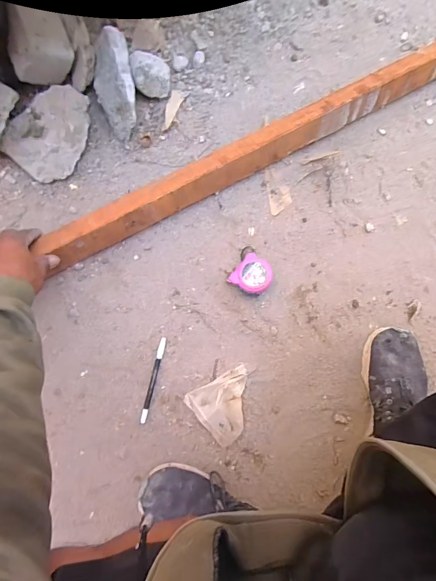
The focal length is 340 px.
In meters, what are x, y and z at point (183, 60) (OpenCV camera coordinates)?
(-0.066, -0.441, 0.649)

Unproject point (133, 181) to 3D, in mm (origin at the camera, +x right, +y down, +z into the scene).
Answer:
(-158, -203, 630)

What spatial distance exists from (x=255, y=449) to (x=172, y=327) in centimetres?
25.9

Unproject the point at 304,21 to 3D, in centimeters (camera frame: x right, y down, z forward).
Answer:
(17.8, -55.0, 69.3)

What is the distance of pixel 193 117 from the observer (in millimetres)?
643

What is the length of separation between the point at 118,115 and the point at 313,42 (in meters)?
0.431

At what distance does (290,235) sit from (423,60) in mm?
408

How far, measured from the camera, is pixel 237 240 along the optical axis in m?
0.634

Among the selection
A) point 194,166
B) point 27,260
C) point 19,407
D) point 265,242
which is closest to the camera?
point 19,407

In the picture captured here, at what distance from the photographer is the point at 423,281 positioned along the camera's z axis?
0.660 metres

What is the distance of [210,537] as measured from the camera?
18.5cm

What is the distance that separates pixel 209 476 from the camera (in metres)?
0.576

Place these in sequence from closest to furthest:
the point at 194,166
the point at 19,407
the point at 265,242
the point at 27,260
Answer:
the point at 19,407 < the point at 27,260 < the point at 194,166 < the point at 265,242

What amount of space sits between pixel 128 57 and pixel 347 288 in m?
0.566

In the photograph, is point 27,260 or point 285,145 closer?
point 27,260

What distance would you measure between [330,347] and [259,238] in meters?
0.243

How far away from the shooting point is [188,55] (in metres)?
0.652

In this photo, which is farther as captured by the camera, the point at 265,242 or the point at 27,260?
the point at 265,242

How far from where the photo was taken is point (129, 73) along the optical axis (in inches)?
22.60

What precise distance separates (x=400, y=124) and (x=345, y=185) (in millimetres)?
183

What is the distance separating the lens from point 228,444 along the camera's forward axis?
23.29 inches

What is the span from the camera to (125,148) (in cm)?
62.8
